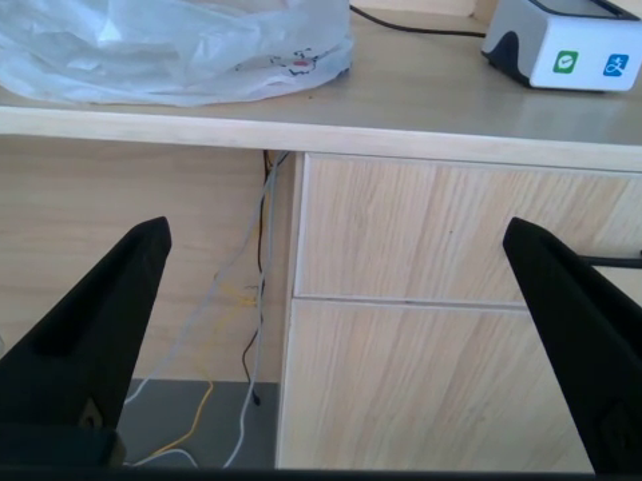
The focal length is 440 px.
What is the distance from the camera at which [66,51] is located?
0.23m

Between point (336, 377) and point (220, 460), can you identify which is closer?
point (336, 377)

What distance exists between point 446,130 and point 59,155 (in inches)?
29.30

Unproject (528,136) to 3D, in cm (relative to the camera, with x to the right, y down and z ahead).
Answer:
(12.7, -6.3, 26.6)

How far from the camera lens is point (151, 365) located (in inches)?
44.15

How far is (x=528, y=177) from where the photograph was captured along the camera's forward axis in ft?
0.92

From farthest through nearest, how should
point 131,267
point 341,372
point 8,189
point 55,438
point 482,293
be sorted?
point 8,189 > point 341,372 > point 482,293 > point 131,267 > point 55,438

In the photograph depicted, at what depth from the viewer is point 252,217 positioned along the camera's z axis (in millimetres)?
842

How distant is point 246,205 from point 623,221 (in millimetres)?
632

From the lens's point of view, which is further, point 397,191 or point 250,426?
point 250,426

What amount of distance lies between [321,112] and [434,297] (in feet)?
0.57

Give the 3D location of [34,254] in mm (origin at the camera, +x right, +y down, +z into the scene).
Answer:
(-619, 31, 897)

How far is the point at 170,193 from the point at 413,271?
0.61 m

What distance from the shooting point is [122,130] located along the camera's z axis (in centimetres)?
25.4

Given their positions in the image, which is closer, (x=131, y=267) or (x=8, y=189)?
(x=131, y=267)

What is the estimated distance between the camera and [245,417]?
107.4 centimetres

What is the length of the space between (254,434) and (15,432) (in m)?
1.09

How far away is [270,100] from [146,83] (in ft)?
0.25

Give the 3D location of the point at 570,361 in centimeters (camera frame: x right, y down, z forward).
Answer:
(5.6, 2.7, 9.6)

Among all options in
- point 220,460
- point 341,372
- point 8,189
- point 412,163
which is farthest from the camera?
point 220,460

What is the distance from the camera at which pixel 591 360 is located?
0.09 meters

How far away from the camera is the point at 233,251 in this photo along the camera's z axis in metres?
0.90

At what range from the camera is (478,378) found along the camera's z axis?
0.43m
